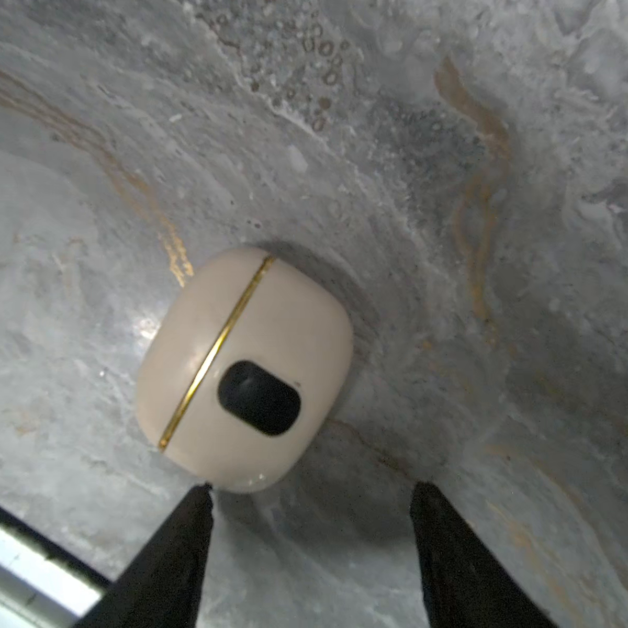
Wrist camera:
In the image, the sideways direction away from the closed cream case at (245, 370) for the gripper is right.
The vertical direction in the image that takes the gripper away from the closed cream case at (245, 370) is down.
